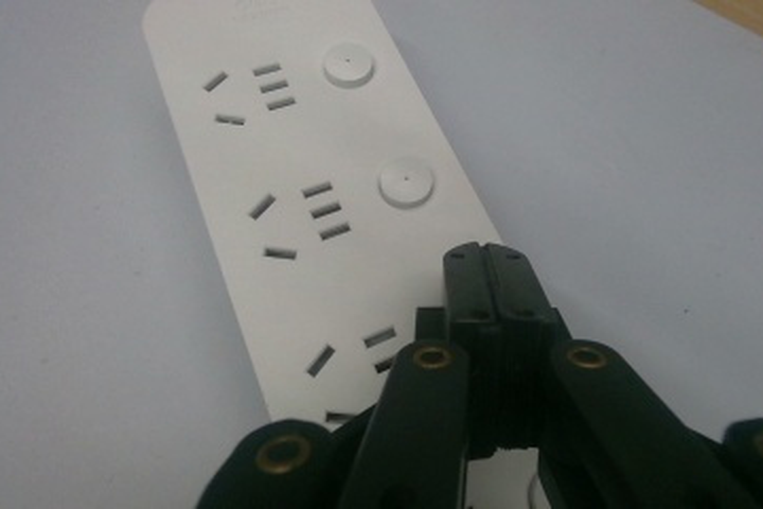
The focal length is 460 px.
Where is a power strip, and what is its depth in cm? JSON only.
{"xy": [342, 204], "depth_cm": 11.6}
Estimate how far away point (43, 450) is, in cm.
11.6
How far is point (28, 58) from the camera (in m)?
0.155
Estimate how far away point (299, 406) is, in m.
0.098
